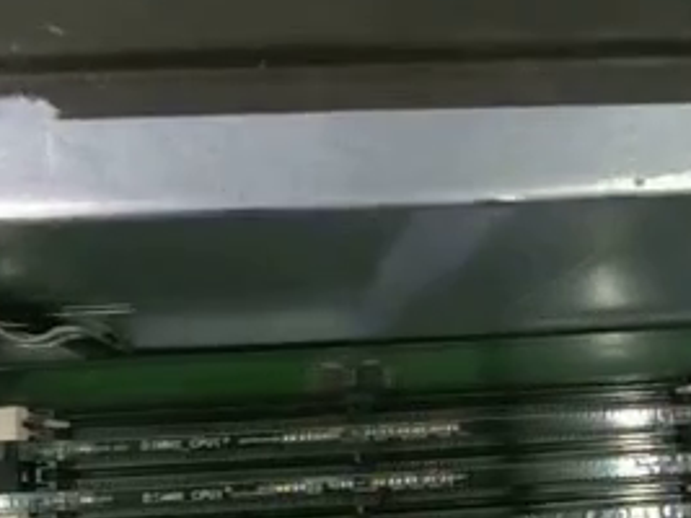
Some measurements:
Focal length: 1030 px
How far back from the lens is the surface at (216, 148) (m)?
It's roughly 0.069 m from the lens.
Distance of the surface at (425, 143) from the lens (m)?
The depth is 0.071 m.
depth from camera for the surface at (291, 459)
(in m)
0.213 m.
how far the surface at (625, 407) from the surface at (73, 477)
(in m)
approx 0.117 m
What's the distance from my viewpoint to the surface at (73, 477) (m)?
It's roughly 0.205 m from the lens.
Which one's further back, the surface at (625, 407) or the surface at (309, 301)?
The surface at (625, 407), I'd say.
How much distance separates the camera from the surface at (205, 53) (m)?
The depth is 0.070 m.
